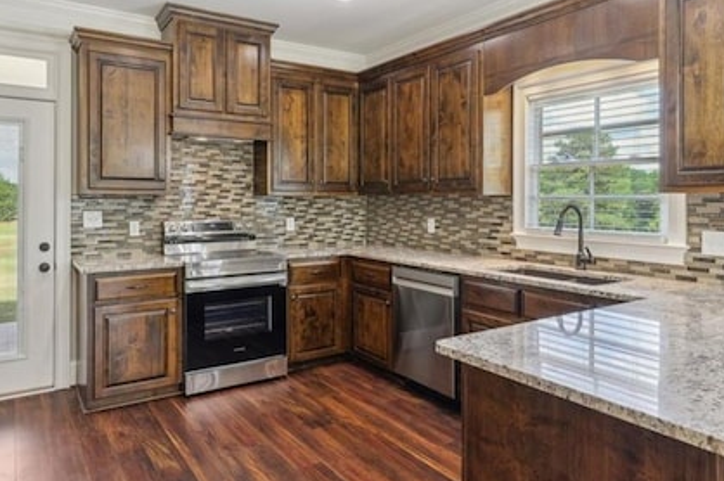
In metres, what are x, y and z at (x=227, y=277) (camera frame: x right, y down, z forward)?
(-0.94, 0.25, 3.69)

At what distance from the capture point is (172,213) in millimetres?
4115

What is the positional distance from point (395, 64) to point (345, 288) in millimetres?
1869

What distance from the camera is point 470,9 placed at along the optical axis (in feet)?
12.3

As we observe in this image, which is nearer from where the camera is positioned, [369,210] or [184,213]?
[184,213]

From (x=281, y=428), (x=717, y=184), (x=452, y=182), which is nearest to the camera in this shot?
(x=717, y=184)

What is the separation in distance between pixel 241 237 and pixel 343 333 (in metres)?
1.15

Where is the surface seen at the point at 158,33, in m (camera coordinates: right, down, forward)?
(-1.56, -1.58, 3.89)

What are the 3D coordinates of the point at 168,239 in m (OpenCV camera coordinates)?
(-1.49, -0.01, 4.04)

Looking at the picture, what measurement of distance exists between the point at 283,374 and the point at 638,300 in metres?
2.52

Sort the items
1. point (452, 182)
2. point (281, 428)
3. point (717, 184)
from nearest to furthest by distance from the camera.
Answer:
1. point (717, 184)
2. point (281, 428)
3. point (452, 182)

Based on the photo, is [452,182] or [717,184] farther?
[452,182]

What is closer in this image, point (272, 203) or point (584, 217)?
point (584, 217)

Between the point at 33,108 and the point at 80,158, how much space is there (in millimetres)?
490

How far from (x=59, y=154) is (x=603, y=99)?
145 inches

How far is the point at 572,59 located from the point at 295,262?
236 centimetres

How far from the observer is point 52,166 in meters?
3.60

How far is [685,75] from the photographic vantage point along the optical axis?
2415 mm

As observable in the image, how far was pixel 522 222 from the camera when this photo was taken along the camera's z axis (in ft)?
12.4

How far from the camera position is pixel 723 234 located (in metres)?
2.69

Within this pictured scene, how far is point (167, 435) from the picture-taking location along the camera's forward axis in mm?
3048

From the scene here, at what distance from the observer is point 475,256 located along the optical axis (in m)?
3.99

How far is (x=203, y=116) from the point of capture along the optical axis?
3795mm
